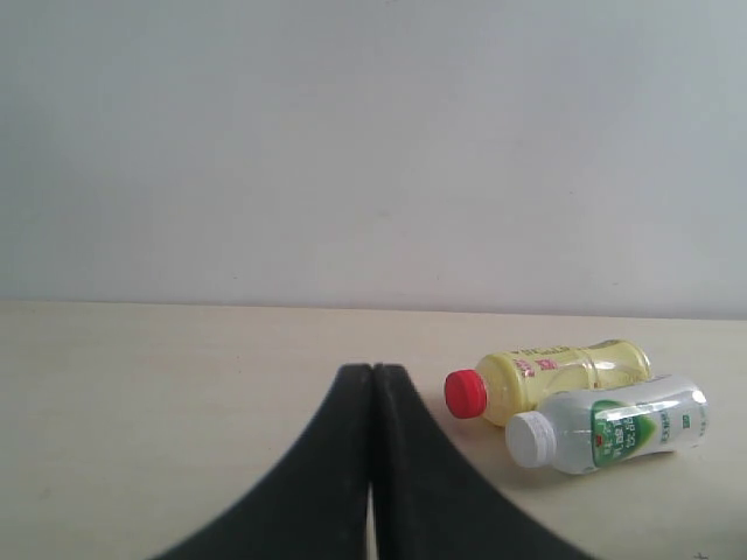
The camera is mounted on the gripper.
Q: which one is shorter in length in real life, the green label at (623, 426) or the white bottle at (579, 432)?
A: the green label
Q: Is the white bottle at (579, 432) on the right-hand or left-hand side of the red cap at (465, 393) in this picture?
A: right
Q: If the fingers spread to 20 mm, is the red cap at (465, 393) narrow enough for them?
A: no
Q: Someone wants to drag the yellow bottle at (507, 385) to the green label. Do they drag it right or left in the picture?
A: right
